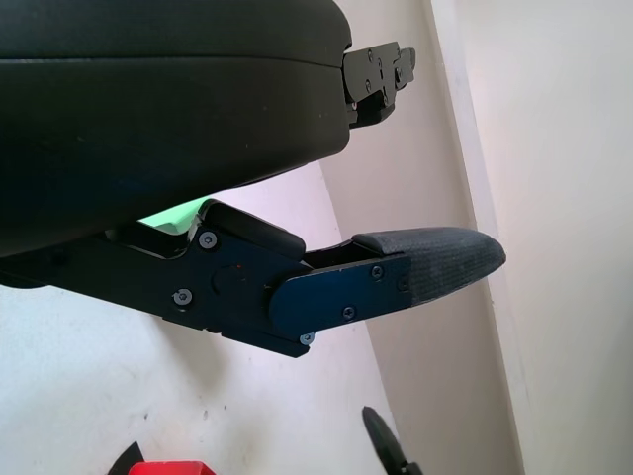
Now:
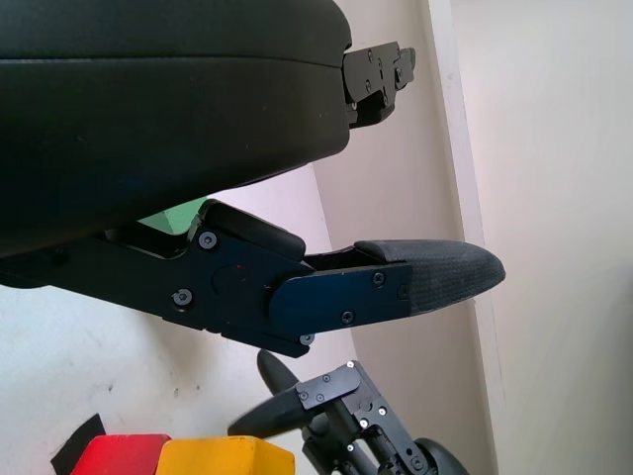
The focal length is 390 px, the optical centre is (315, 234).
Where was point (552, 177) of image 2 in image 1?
[566, 173]
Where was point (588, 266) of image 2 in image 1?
[609, 261]
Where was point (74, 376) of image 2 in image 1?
[113, 409]
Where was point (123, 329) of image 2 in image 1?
[153, 358]
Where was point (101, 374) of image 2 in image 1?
[136, 404]
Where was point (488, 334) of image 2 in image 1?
[508, 334]
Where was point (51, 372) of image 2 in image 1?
[92, 407]
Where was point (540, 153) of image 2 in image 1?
[553, 150]
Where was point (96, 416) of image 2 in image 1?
[134, 444]
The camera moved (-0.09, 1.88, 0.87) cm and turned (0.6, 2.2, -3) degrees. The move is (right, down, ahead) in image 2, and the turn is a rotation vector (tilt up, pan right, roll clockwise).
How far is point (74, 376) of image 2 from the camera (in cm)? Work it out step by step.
In image 1: (113, 409)
Lens distortion: small
With the camera's turn undone = (113, 409) rotated by (-0.6, -2.2, 3) degrees = (83, 406)
Shift in y = 406 − 376 = 30 px
Pixels from centre = 406 − 234 = 172 px
Depth = (focal length × move down − pixels from centre × move ahead) ÷ shift = (390 × 1.88 − 172 × 0.87) ÷ 30 = (733.2 − 149.64) ÷ 30 = 583.56 ÷ 30 = 19.5 cm
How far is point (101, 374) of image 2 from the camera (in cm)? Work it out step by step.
In image 1: (136, 404)
Lens distortion: small
With the camera's turn undone = (136, 404) rotated by (-0.6, -2.2, 3) degrees = (108, 402)
Shift in y = 402 − 374 = 28 px
Pixels from centre = 402 − 234 = 168 px
Depth = (focal length × move down − pixels from centre × move ahead) ÷ shift = (390 × 1.88 − 168 × 0.87) ÷ 28 = (733.2 − 146.16) ÷ 28 = 587.04 ÷ 28 = 21.0 cm
